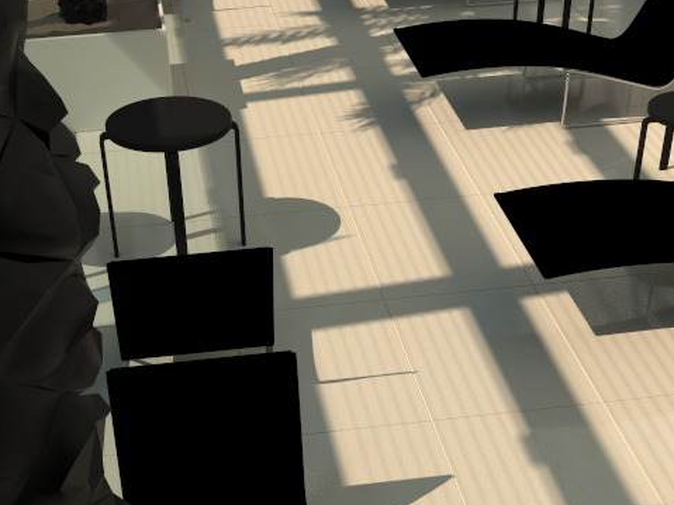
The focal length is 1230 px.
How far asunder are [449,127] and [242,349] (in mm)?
3038

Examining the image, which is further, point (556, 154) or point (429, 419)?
point (556, 154)

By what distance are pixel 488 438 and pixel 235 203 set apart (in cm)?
278

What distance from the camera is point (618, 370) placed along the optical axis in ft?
19.8

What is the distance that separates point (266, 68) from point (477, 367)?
433cm

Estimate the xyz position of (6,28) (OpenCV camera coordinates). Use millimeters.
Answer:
(-129, -85, 500)

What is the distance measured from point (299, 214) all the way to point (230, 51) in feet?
9.53

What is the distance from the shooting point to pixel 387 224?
746 cm

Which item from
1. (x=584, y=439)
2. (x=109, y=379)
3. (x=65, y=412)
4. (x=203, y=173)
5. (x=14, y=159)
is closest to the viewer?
(x=14, y=159)

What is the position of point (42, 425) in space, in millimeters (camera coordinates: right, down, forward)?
(-138, 80, 570)

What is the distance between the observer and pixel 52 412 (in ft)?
1.90

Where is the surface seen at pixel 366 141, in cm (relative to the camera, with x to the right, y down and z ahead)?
(19, -72, 853)

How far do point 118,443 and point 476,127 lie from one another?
15.6 ft

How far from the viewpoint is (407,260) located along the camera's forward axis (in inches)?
278

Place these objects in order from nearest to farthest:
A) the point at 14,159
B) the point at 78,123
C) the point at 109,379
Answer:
1. the point at 14,159
2. the point at 109,379
3. the point at 78,123

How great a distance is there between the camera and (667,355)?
6.16 m

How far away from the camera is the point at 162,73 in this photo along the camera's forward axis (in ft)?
28.5

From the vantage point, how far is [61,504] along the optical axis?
0.58 metres

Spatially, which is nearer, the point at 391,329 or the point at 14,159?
the point at 14,159

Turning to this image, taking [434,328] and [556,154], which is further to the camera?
[556,154]

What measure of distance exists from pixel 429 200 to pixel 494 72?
2.19 m

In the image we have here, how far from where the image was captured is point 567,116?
8.85m

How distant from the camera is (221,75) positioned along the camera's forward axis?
966cm
